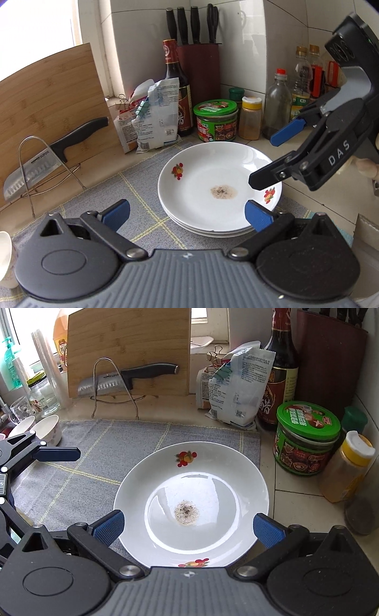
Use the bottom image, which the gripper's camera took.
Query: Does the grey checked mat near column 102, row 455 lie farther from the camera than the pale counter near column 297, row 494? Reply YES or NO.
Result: YES.
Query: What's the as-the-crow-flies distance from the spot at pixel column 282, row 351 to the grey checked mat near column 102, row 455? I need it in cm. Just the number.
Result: 36.8
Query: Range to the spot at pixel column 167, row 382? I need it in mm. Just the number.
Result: 371
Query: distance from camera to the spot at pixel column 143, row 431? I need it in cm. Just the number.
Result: 39.5
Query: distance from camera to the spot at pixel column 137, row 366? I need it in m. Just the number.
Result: 0.377
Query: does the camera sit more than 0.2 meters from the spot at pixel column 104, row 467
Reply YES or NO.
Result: YES.
